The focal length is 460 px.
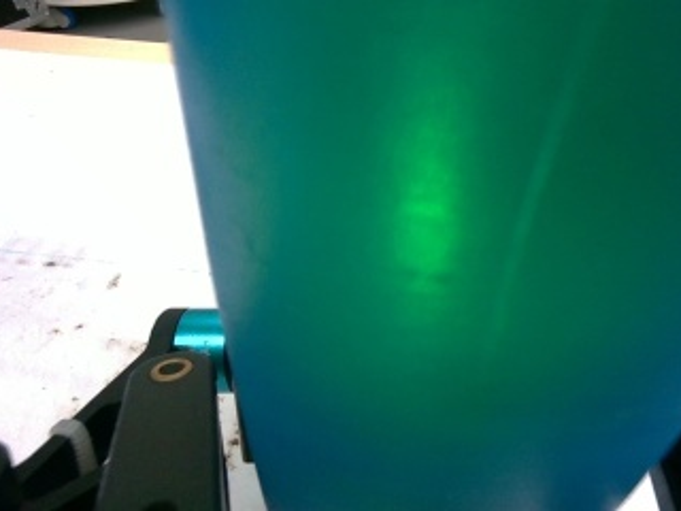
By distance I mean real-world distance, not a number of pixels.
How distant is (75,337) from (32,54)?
0.30m

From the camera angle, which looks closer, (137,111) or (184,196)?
(184,196)

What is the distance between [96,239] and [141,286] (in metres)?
0.04

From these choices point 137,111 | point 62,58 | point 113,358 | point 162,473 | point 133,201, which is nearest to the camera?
point 162,473

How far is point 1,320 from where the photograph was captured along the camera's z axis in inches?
7.17

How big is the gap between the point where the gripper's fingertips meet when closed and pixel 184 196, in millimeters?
161

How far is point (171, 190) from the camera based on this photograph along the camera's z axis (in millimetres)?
242

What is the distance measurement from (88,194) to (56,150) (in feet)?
0.18

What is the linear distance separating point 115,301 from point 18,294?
1.55 inches

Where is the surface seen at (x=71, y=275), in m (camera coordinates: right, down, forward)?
(-0.112, 0.008, 0.198)

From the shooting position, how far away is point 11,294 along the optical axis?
0.19m

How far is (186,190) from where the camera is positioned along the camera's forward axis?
9.50 inches

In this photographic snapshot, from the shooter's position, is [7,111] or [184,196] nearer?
[184,196]

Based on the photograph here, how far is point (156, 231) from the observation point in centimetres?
21.9

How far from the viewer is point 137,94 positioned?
32.1cm

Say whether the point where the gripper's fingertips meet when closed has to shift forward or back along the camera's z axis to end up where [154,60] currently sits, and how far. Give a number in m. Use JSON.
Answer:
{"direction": "forward", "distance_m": 0.262}

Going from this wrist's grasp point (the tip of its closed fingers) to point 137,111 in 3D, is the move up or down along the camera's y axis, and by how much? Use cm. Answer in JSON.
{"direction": "up", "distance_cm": 9.8}

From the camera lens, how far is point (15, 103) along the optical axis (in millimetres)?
311

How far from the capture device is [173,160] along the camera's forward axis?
0.860 feet

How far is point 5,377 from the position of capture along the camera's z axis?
0.16 m

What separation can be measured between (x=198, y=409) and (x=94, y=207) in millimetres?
195

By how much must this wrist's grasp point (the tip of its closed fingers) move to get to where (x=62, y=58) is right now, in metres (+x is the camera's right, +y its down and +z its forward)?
(-0.229, -0.158, 0.255)

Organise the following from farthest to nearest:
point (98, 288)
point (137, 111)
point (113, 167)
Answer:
point (137, 111) > point (113, 167) > point (98, 288)

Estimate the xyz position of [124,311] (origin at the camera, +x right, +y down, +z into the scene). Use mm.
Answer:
(-84, 22, 185)

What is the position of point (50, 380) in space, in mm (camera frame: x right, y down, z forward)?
(-99, 43, 163)

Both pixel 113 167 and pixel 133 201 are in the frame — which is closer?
pixel 133 201
